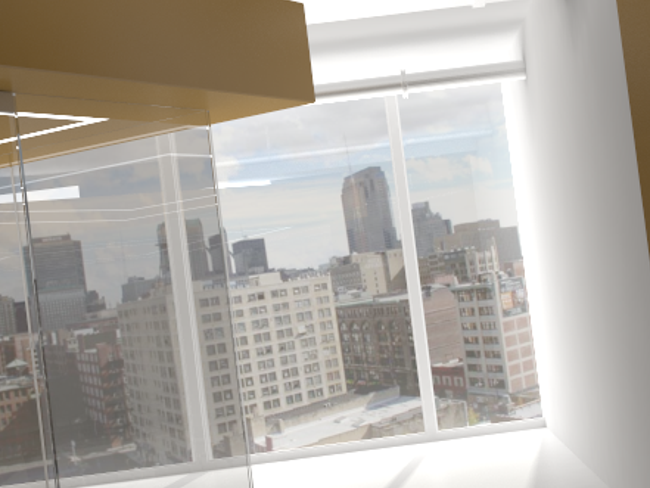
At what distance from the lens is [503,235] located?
53.1 ft

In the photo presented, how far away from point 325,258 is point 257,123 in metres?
1.89

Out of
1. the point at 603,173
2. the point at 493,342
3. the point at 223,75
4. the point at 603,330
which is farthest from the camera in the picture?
the point at 493,342

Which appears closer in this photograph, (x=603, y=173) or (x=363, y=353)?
(x=603, y=173)

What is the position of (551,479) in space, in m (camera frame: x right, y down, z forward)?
(2.10, 2.18, 11.97)

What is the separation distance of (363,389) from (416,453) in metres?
1.34

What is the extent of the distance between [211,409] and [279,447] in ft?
25.8

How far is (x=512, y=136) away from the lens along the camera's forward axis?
15.9 m

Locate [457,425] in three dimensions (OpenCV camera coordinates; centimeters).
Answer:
(165, 225, 1615)

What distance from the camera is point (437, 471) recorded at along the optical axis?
13551 mm

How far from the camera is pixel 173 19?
26.0 feet

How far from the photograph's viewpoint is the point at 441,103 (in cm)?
1629

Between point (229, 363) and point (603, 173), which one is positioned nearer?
point (229, 363)

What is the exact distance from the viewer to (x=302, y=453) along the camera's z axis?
53.1 ft

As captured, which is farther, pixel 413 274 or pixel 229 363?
pixel 413 274

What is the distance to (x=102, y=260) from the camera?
7883mm

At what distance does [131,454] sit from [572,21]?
479cm

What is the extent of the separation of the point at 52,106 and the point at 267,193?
873cm

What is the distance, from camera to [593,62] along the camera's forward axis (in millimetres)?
9320

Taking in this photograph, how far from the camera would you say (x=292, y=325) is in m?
16.3

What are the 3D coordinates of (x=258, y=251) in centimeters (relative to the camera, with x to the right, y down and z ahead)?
(-81, 9, 1637)

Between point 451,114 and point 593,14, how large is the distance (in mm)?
7215

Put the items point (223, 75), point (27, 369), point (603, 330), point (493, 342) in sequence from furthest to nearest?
point (493, 342), point (603, 330), point (223, 75), point (27, 369)
